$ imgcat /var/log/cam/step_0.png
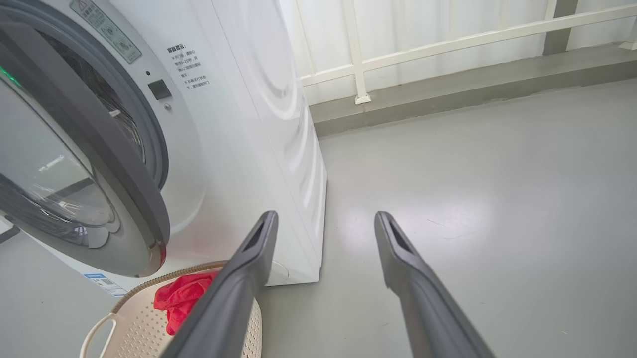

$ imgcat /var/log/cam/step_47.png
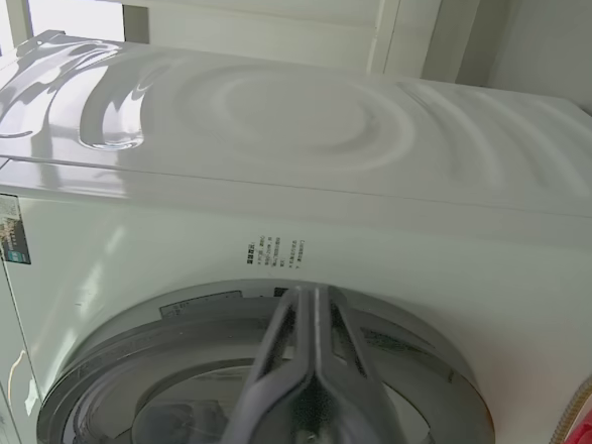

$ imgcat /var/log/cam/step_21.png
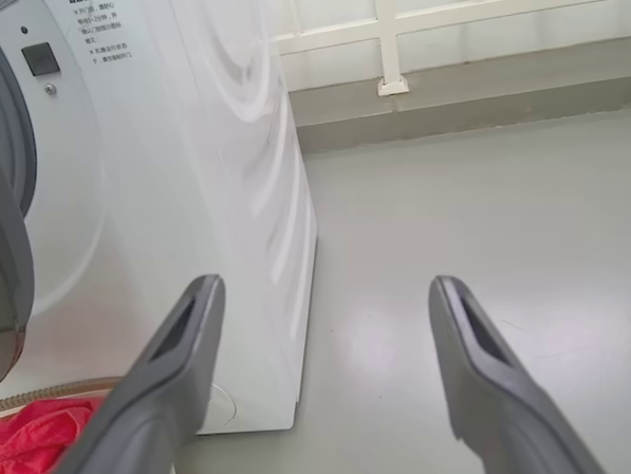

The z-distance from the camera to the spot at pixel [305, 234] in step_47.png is 410 mm.
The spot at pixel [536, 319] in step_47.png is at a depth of 462 mm.
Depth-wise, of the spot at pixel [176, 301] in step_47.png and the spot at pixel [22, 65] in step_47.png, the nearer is the spot at pixel [176, 301] in step_47.png.
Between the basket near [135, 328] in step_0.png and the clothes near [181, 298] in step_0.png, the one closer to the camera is the clothes.
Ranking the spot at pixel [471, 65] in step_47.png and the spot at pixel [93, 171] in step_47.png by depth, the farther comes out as the spot at pixel [471, 65] in step_47.png.
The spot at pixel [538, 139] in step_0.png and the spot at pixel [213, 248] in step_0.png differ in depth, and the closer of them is the spot at pixel [213, 248] in step_0.png.
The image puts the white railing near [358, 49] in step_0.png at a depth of 1077 mm.
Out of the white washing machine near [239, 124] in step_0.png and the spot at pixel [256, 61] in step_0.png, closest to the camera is the white washing machine near [239, 124] in step_0.png.
